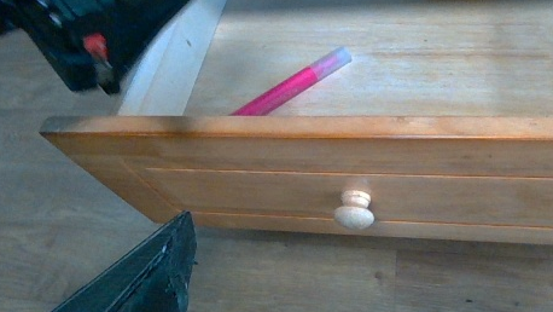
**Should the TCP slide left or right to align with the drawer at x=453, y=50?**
right

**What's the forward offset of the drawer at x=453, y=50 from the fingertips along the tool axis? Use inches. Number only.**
12.0

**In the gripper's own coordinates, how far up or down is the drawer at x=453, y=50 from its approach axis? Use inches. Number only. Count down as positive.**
3.4

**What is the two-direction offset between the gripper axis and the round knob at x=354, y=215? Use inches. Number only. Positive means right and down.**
(-0.1, 5.1)

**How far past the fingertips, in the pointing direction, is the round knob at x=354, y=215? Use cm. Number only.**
14.7

